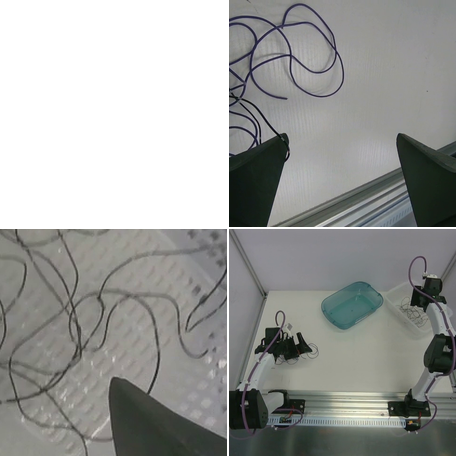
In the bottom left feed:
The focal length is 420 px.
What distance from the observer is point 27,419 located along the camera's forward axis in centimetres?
31.9

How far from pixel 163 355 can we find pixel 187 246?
90 millimetres

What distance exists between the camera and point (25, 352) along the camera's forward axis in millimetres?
318

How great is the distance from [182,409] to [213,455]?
225 millimetres

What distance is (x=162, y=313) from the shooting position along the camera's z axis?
0.35 m

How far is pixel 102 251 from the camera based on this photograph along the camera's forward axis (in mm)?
342

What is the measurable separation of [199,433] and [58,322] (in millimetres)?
238

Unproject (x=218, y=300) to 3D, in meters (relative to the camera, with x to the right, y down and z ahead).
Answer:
(0.083, -0.034, 0.361)

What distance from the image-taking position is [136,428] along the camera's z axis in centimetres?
11.8

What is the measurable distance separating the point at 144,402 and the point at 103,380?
21.6 centimetres

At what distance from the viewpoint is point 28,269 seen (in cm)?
32.4

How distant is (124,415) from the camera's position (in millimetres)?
131

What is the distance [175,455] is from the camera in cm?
8.9

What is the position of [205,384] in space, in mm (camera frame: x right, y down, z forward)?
(64, 30, 317)

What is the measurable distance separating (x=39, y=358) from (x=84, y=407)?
2.10 inches

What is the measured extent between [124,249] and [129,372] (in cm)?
9.9

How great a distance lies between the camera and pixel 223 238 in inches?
13.10

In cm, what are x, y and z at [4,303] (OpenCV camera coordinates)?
(-8.4, -3.1, 31.6)
